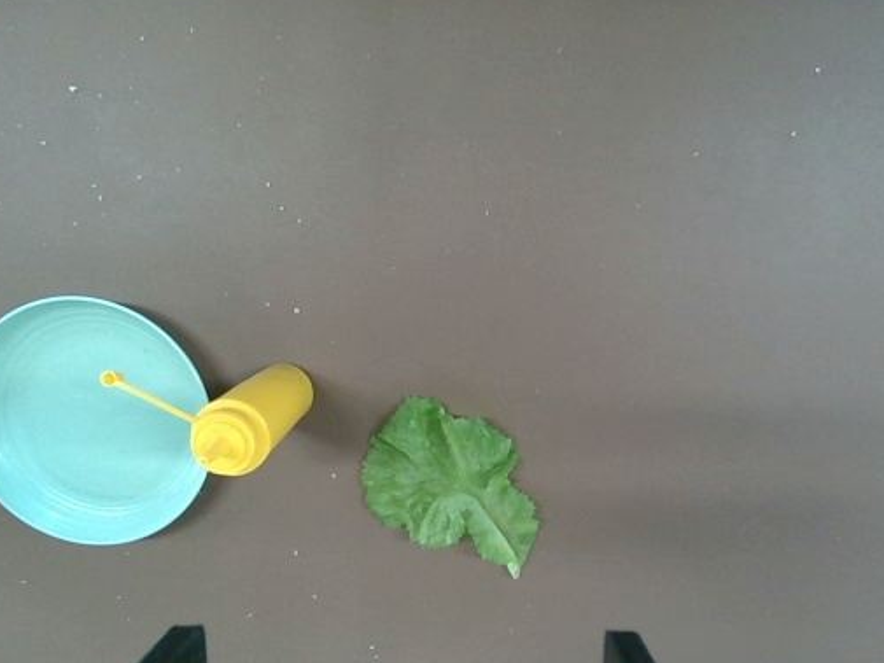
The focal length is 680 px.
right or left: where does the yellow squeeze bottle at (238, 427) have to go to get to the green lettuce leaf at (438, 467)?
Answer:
right
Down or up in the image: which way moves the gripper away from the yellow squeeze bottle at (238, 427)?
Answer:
down
